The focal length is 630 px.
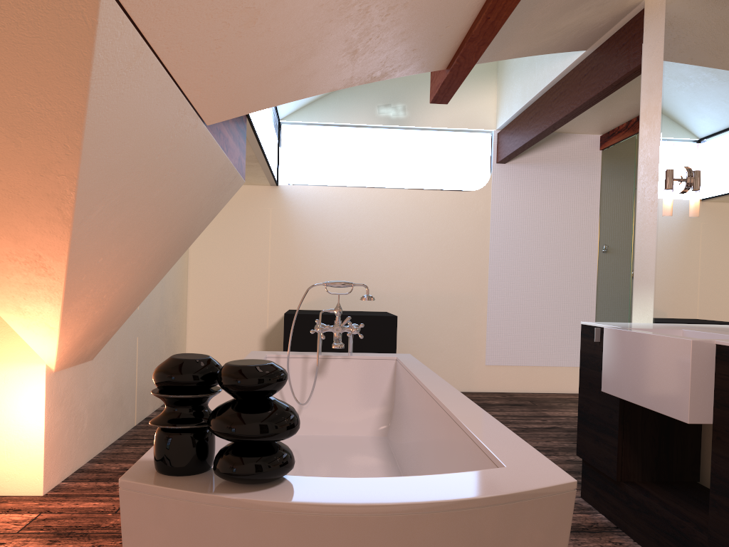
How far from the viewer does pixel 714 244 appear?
260cm

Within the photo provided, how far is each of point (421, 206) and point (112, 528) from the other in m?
4.20

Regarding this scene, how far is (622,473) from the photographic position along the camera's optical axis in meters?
2.65

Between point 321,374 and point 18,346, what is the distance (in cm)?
137

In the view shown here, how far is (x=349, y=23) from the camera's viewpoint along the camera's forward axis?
2.04m

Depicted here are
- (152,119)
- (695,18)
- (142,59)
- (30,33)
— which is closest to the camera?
(30,33)

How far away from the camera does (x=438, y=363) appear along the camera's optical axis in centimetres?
604

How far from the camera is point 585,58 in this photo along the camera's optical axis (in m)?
4.16

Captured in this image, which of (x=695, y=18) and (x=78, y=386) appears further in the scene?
(x=78, y=386)

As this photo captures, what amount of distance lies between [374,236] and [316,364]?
308 cm

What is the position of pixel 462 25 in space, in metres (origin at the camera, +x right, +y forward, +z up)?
(0.40, 2.57, 1.11)

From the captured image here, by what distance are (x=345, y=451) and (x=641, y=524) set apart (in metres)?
1.21

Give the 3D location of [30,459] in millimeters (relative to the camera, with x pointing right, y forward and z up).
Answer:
(-1517, 2868, -732)

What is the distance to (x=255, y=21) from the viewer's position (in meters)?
1.69

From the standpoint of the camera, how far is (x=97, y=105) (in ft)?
4.95

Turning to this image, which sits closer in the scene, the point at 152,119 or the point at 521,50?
the point at 152,119

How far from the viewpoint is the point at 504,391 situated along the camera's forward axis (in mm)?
6097

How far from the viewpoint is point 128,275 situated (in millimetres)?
2821

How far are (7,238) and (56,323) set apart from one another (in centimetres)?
62

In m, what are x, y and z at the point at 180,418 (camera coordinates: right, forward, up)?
(-0.32, 1.09, -0.21)

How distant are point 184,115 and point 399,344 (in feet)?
13.8

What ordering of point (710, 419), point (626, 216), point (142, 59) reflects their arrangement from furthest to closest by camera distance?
1. point (626, 216)
2. point (710, 419)
3. point (142, 59)

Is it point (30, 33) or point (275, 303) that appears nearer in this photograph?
point (30, 33)
